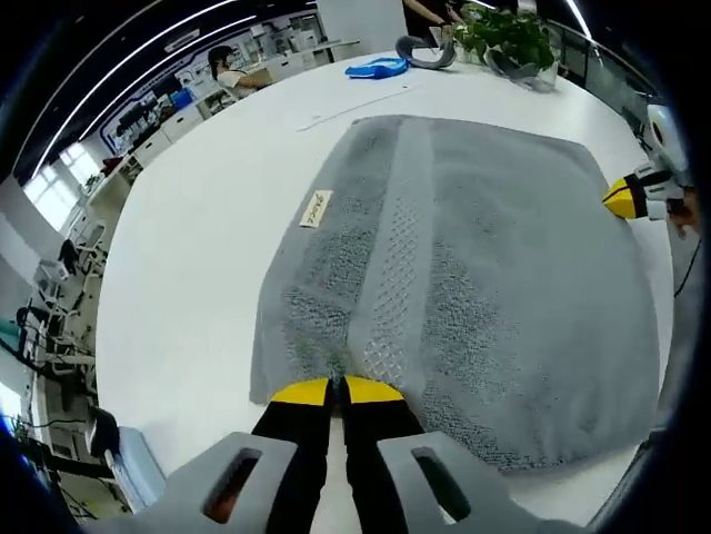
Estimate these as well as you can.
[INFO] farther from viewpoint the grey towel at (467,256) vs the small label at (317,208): the small label
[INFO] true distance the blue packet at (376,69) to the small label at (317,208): 48.1 centimeters
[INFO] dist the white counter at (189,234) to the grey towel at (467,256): 28.2 centimeters
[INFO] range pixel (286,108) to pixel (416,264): 45.7 centimeters
